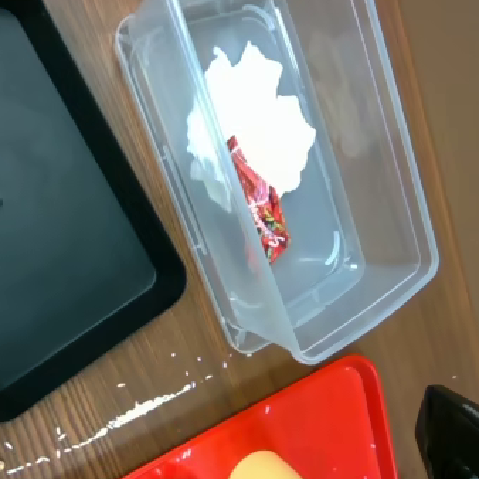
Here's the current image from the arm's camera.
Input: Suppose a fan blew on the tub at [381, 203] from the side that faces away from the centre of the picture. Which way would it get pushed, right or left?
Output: left
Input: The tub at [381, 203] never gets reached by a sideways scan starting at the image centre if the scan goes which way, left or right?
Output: left
